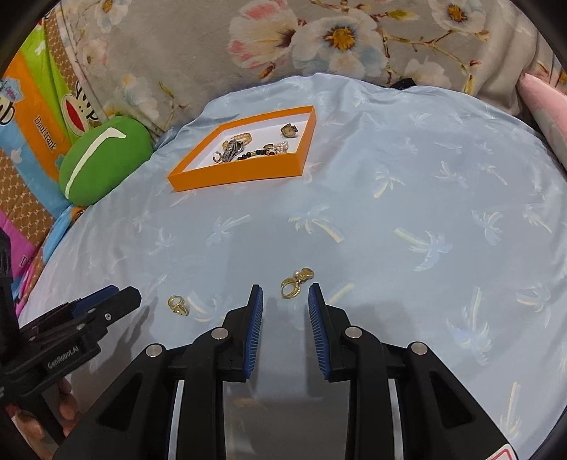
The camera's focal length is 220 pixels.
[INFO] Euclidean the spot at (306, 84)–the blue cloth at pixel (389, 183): 357 millimeters
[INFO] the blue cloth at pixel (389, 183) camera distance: 204 millimeters
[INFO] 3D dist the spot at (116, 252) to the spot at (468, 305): 389 millimeters
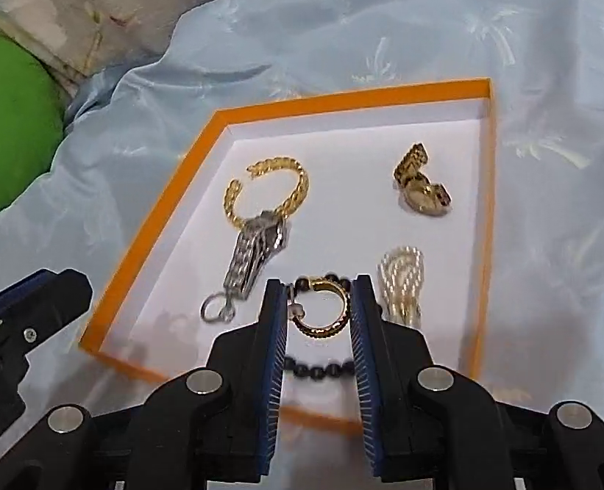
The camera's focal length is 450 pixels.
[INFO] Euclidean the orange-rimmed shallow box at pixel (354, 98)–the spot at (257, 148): 85 millimeters
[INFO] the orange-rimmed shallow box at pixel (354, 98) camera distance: 287 millimeters
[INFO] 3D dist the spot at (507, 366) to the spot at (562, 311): 35 millimeters
